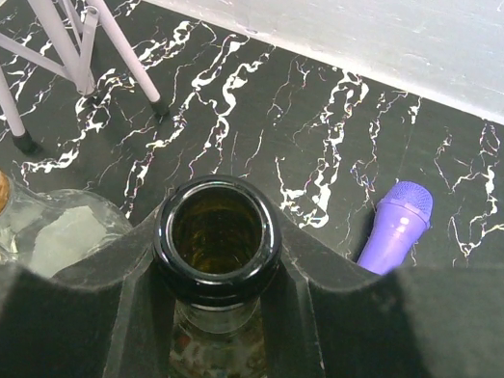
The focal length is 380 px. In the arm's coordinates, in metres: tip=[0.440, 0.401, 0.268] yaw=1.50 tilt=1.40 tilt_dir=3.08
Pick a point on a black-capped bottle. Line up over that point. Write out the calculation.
Black-capped bottle: at (217, 239)
Going straight down, the gripper lands at: (229, 306)
Error right in the picture ~ -0.001 m
Error up in the picture ~ -0.018 m, after correcting for the viewing angle (in raw pixels, the point is above the landing spot)
Picture right, in the arm's axes = (cos(yaw), sin(yaw)) = (cos(1.50), sin(1.50)) = (0.071, 0.997)
Picture up, in the arm's axes = (-sin(yaw), cos(yaw)) = (-0.997, 0.071)
Move = error right * picture right + error up * picture up = -0.001 * (0.071, 0.997) + (-0.018) * (-0.997, 0.071) = (0.018, -0.002) m
Target = tip + move = (0.440, 0.401) + (0.018, -0.002) = (0.458, 0.399) m
Distance to move = sqrt(0.018**2 + (-0.002)**2) = 0.018 m
Lined up already (within 0.02 m)? 0.018 < 0.02, so yes
